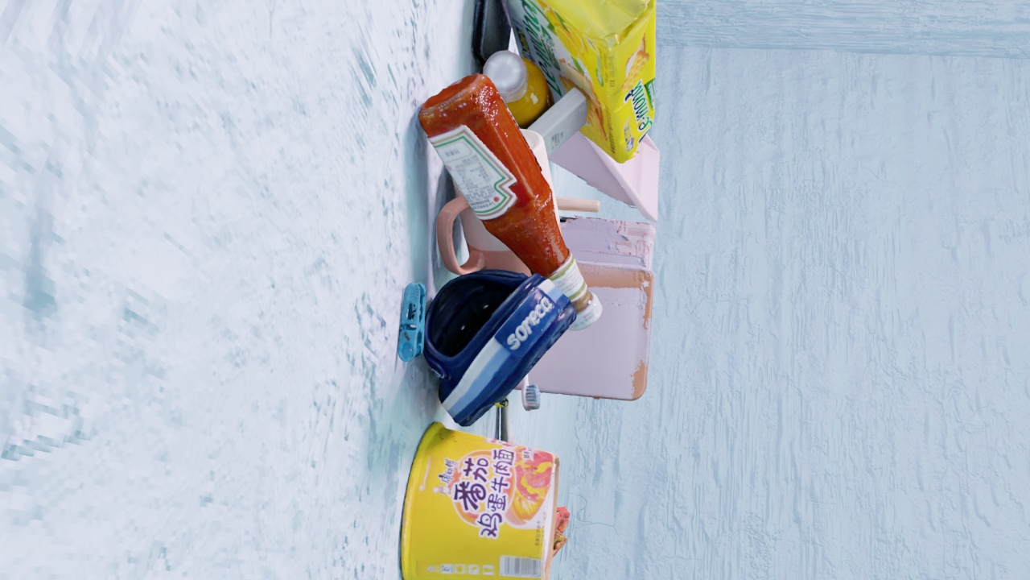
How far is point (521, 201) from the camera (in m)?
0.51
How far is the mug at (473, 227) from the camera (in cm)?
60.7
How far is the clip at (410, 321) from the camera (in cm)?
51.5
